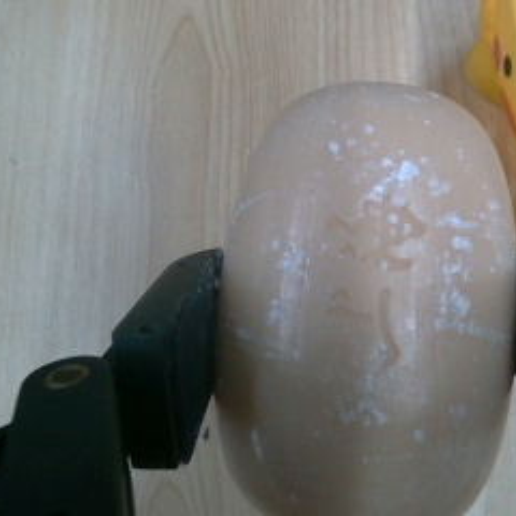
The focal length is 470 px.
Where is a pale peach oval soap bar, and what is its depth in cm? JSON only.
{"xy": [368, 293], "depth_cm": 7.3}
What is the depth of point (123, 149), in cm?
17.7
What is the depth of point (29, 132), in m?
0.177
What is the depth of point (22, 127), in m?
0.178
